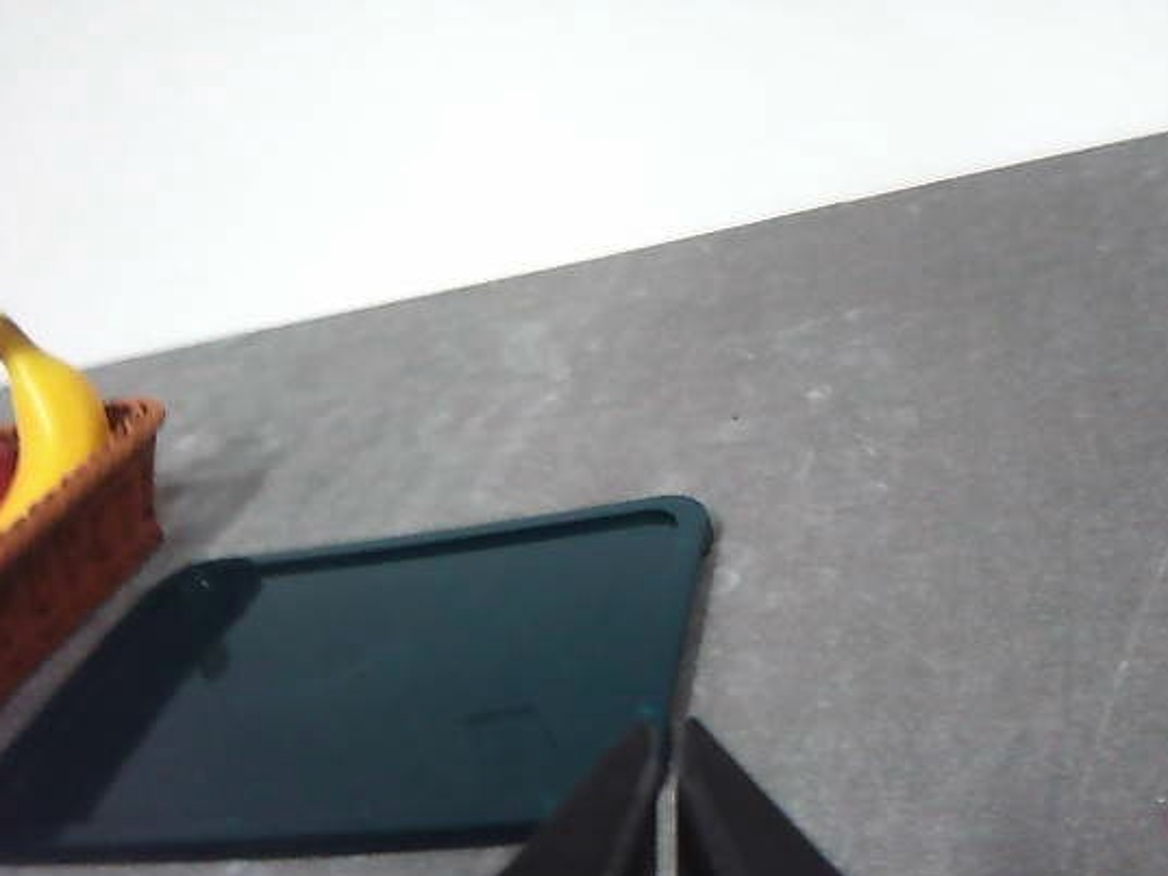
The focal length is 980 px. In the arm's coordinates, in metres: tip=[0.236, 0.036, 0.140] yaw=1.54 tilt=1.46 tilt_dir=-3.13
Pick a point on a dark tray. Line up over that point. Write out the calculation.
Dark tray: at (383, 674)
Where the gripper would land: below the picture
Offset right in the picture ≈ -0.141 m
Offset up in the picture ≈ 0.196 m
Picture right, in the arm's axes = (cos(yaw), sin(yaw)) = (cos(1.54), sin(1.54)) = (0.031, 1.000)
Picture up, in the arm's axes = (-sin(yaw), cos(yaw)) = (-1.000, 0.031)
Move = offset right · picture right + offset up · picture up = -0.141 · (0.031, 1.000) + 0.196 · (-1.000, 0.031) = (-0.200, -0.135) m
Goal = tip + move = (0.236, 0.036) + (-0.200, -0.135) = (0.036, -0.099) m
Length of the move = √((-0.200)² + (-0.135)²) = 0.241 m
Already lined up (within 0.02 m)? 0.241 ≥ 0.02, so no
